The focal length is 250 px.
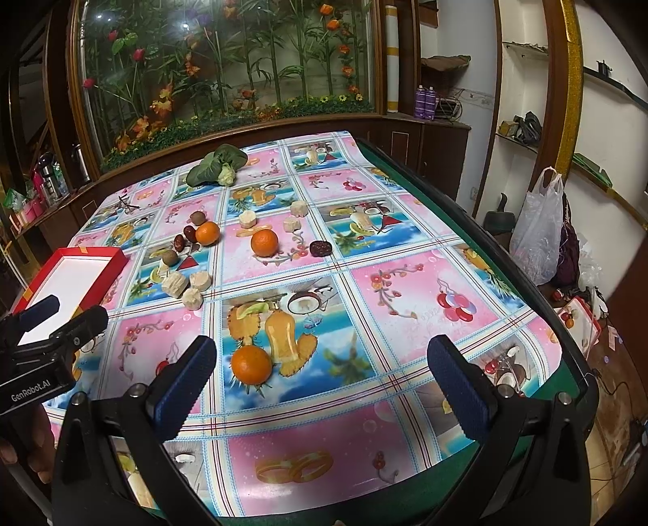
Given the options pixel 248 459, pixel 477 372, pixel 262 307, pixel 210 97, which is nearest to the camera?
pixel 477 372

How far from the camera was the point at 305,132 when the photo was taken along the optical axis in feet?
3.854

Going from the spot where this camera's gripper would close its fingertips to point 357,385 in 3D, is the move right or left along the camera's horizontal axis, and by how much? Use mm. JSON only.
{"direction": "right", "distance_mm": 26}

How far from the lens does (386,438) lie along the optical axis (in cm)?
13.3

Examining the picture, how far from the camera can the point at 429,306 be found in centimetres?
22.1

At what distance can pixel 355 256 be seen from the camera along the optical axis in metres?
0.282

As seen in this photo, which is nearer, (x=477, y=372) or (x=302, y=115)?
(x=477, y=372)

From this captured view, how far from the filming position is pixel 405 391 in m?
0.157

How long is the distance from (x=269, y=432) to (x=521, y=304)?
26.8 cm

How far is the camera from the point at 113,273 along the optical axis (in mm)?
270

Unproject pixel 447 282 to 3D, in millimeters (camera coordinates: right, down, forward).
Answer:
(134, 17, 242)

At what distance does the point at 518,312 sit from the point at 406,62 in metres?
1.570

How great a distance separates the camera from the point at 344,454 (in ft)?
0.419

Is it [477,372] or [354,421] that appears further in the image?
[354,421]

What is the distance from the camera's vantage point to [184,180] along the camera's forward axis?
19.88 inches

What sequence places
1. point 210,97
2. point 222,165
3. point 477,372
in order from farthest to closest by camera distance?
point 210,97 → point 222,165 → point 477,372

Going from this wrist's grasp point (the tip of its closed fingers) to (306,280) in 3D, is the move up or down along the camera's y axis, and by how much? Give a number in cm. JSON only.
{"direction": "up", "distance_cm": 2.2}

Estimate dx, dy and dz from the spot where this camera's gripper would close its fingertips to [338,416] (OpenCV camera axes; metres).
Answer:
(0.011, 0.067, 0.020)

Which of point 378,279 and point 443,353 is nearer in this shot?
point 443,353

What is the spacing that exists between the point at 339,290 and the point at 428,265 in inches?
4.23

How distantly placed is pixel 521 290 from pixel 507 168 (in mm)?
1173

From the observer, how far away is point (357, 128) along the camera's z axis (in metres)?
1.209

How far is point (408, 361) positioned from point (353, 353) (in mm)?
45

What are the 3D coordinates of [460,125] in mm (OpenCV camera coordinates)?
(851, -863, 1166)

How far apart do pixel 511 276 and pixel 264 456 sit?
1.006 ft

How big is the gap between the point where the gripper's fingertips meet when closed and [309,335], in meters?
0.083

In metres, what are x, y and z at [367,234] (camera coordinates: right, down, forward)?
(0.060, -0.041, 0.313)
